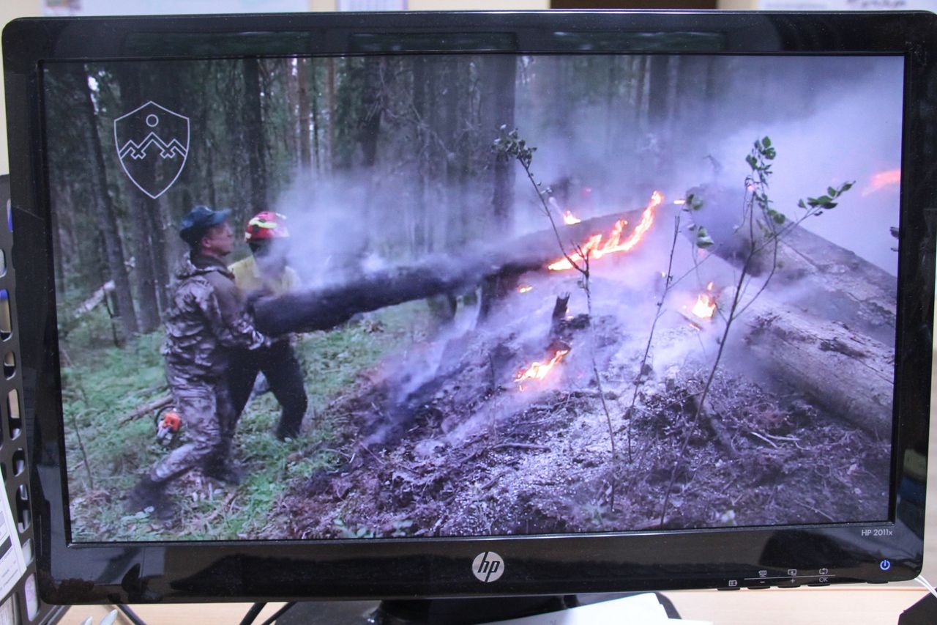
I need to know which is larger in reality, the forest fire photograph on screen or the monitor stand.
=> the forest fire photograph on screen
How far is the forest fire photograph on screen at (475, 291) located from the monitor stand at (442, 609) (meters)?
=> about 0.198 m
distance from camera to the forest fire photograph on screen (meters)?
=> about 0.484 m
